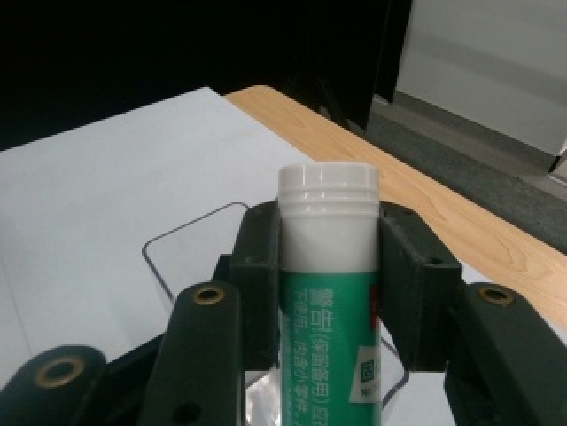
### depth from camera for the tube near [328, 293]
8.6 centimetres

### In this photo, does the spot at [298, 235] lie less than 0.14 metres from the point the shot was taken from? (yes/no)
Yes

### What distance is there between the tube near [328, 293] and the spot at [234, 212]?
13.8 centimetres

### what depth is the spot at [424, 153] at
159.2 centimetres

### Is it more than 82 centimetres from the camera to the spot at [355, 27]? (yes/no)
Yes

